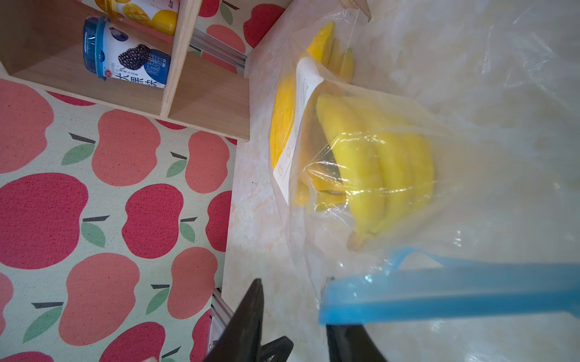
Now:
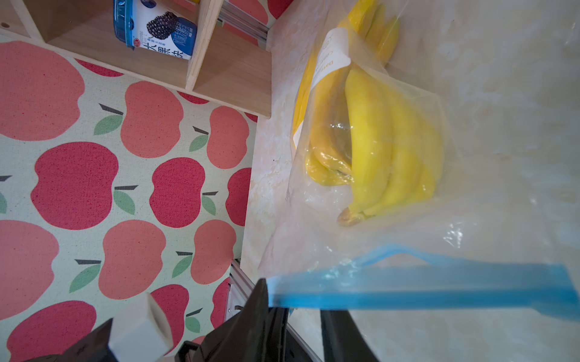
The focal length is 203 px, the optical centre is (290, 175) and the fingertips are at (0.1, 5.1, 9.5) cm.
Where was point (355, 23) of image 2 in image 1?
[317, 52]
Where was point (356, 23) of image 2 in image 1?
[318, 53]
